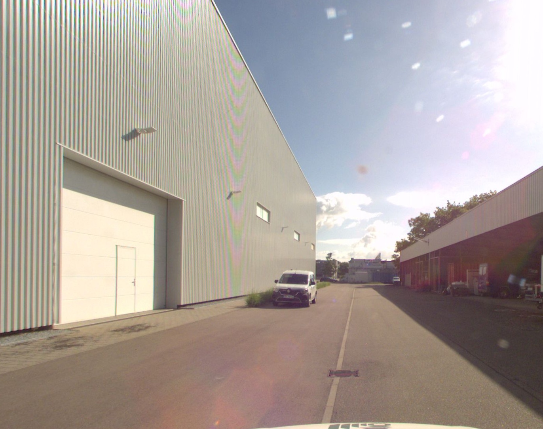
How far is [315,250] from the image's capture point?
211 feet

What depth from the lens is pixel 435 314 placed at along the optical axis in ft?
45.2

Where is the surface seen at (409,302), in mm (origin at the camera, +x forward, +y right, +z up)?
(20376, 7852, -4853)

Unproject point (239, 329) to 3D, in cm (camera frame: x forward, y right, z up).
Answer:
(1079, -84, -316)

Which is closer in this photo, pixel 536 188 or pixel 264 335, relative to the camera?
pixel 264 335

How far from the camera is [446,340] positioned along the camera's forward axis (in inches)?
310

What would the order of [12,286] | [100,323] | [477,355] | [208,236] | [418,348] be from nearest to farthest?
[477,355] < [418,348] < [12,286] < [100,323] < [208,236]

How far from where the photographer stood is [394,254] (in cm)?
7155

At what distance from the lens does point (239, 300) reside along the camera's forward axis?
22.2 metres

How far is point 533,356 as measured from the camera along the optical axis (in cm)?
584

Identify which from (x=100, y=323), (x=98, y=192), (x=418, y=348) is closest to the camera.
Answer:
(x=418, y=348)

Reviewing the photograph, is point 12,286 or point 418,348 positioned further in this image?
point 12,286

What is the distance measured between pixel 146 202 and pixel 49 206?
5.37 meters

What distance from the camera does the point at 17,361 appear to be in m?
6.94

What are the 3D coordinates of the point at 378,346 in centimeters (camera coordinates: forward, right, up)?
(792, 235, -286)

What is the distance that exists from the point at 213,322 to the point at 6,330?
493 centimetres

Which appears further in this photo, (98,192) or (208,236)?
(208,236)

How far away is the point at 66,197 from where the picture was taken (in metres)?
11.7

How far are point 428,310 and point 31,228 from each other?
13.6 meters

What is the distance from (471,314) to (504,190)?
735 cm

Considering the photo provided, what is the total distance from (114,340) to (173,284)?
765cm

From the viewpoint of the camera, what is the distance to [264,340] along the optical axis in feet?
29.5

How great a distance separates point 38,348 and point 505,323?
11.5 meters
